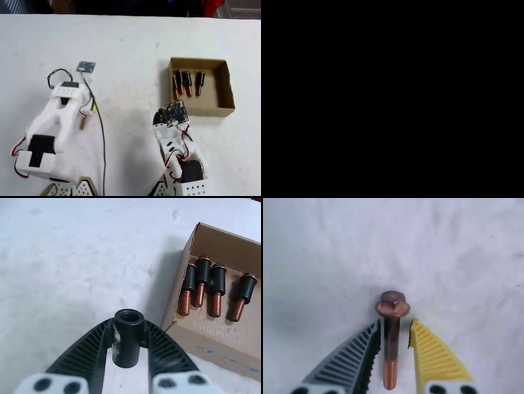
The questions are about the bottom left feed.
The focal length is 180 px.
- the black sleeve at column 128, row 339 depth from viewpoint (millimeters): 117
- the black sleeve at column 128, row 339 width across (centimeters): 2
